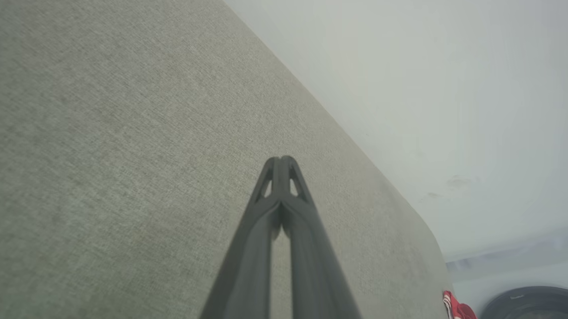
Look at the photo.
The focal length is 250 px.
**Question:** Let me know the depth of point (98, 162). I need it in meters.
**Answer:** 0.152 m

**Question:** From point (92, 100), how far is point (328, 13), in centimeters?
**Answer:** 52.3 cm

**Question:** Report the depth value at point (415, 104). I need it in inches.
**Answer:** 25.4 in

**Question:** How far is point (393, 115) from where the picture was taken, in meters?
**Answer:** 0.679 m

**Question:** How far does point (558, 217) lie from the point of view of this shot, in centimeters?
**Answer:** 83.6 cm

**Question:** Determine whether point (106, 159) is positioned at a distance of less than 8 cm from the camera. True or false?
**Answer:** false

